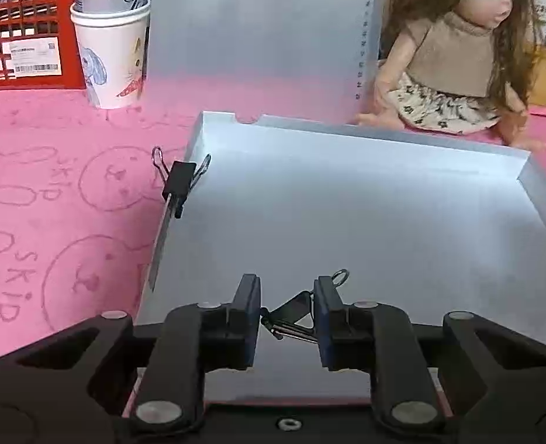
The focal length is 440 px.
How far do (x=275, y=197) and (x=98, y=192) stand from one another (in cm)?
12.9

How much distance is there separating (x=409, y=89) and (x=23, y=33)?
1.364 ft

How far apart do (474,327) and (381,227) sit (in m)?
0.215

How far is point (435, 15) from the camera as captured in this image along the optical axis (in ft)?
1.221

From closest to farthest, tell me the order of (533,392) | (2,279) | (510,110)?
(533,392) → (2,279) → (510,110)

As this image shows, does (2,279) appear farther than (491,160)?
No

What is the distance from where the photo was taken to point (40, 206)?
0.280 m

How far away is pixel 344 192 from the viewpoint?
1.057 ft

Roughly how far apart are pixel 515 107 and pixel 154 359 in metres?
0.441

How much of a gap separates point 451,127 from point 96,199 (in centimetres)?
33.9

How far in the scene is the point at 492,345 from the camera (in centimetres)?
8.2

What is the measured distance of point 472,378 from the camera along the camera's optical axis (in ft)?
0.236

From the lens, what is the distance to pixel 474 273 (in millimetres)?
274

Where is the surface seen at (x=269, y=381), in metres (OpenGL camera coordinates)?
(-0.002, -0.080, -0.208)

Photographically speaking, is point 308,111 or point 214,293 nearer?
point 214,293

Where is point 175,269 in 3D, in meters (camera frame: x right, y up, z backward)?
(-0.056, -0.028, -0.249)

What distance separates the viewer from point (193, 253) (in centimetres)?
26.1

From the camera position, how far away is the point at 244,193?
0.309 m

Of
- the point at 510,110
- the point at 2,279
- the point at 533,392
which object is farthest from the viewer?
the point at 510,110

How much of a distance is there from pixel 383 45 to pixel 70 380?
0.435m

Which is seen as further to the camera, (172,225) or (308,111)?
(308,111)

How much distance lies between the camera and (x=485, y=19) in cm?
35.1

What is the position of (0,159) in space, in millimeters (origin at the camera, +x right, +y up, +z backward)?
(-230, 46, -312)
